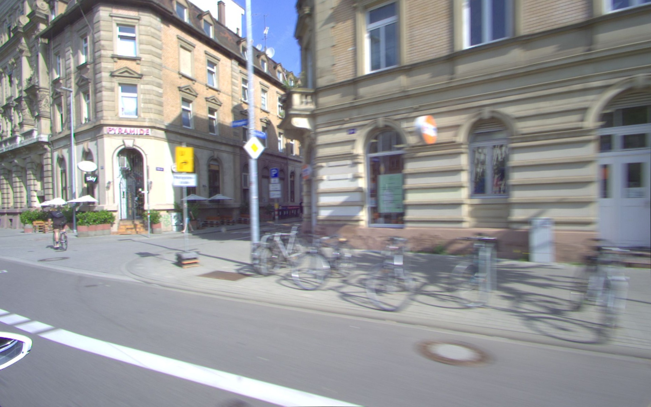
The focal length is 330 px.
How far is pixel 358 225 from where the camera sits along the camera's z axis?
1075 cm

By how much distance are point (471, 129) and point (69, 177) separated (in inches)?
1043

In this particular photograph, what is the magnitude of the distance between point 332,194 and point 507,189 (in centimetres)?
521

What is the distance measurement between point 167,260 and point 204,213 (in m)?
15.2

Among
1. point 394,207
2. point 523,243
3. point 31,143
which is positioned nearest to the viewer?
point 523,243

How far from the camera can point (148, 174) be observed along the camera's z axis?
20.2 metres

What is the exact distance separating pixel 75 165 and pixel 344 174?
64.2ft

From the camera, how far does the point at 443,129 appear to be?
9233mm

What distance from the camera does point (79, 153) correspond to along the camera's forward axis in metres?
21.9

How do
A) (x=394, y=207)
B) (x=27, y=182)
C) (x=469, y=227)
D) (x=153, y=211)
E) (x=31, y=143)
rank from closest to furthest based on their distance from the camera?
(x=469, y=227) < (x=394, y=207) < (x=153, y=211) < (x=31, y=143) < (x=27, y=182)

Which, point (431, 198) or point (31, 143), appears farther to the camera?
point (31, 143)

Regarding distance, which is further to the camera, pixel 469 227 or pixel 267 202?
pixel 267 202

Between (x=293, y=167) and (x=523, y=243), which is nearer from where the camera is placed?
(x=523, y=243)

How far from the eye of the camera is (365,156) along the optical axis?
35.6 feet

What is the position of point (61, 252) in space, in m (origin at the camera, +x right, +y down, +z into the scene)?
(-9.19, 1.43, 11.55)

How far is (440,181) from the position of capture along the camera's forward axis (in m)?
9.34

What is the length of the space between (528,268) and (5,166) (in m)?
40.3

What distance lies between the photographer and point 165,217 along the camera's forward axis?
2083 centimetres

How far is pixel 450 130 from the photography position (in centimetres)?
915

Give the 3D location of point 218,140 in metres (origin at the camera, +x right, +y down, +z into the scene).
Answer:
(-8.18, -5.02, 25.35)

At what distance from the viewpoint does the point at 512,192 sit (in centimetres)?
853

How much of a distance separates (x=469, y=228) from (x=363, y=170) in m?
3.66

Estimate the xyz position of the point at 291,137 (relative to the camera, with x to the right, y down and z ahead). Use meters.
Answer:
(-1.40, -2.81, 13.44)
